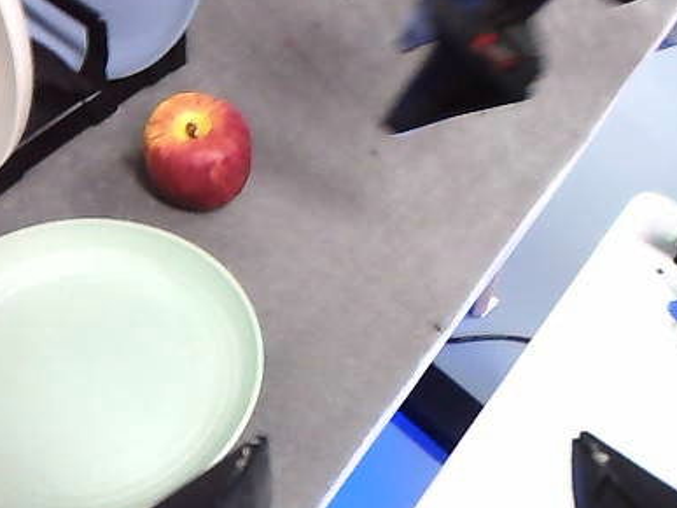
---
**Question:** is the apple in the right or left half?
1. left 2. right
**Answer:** 1

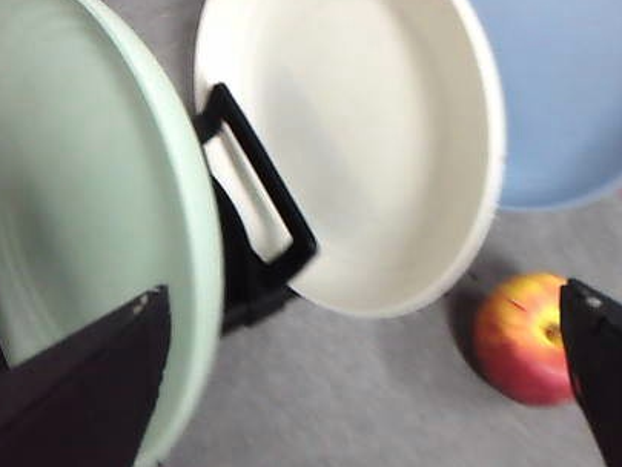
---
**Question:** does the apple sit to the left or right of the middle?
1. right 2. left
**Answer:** 1

